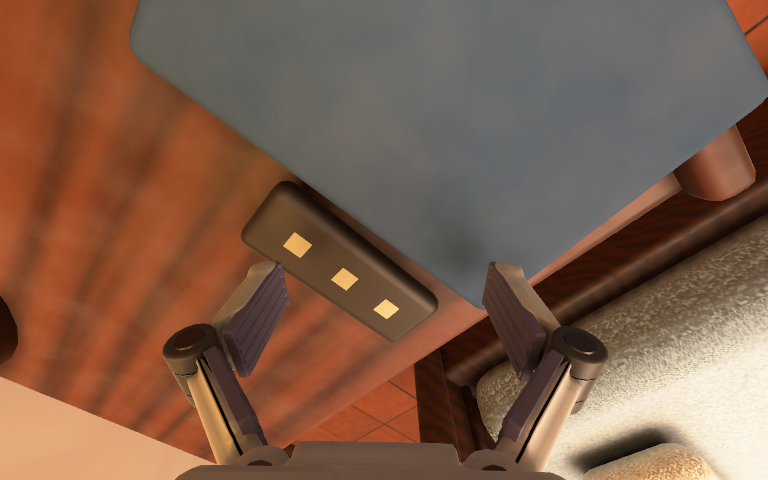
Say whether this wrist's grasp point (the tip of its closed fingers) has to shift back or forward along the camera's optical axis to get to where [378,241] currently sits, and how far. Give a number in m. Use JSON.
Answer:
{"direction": "forward", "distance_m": 0.043}

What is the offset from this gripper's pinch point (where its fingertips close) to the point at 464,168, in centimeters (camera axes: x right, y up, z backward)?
(3.7, 5.3, 0.7)

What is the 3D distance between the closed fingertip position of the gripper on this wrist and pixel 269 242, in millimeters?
73

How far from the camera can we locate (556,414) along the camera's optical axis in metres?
0.07

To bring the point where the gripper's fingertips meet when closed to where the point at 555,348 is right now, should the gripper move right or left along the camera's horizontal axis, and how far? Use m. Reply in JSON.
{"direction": "right", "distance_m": 0.052}

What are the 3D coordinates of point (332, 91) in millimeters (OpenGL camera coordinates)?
(-21, 61, -114)

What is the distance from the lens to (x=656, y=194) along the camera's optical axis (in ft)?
0.53

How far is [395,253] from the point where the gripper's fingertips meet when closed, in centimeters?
4.9

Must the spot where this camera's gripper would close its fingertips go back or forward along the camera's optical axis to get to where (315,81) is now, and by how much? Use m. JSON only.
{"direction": "back", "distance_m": 0.022}

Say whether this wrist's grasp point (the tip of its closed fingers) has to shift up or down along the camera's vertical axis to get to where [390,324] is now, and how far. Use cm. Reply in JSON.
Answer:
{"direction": "down", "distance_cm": 3.7}

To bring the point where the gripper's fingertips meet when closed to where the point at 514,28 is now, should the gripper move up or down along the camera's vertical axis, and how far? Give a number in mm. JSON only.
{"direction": "up", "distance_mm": 99}

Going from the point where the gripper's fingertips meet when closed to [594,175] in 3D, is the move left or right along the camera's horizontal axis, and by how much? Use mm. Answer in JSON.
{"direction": "right", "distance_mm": 97}

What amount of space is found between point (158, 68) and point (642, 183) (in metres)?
0.22

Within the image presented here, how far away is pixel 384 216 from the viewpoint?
0.14 metres

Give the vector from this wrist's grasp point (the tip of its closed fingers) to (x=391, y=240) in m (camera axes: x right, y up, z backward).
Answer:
(0.004, 0.020, -0.012)

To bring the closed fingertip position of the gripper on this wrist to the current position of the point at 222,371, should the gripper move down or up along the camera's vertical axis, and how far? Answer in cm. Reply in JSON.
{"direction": "down", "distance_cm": 1.7}

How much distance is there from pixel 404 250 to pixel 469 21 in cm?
10.1

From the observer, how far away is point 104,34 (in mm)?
130

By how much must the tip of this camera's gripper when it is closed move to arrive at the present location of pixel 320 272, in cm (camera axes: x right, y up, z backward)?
(-3.9, 0.0, -3.4)

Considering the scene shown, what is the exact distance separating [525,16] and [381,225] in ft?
0.33
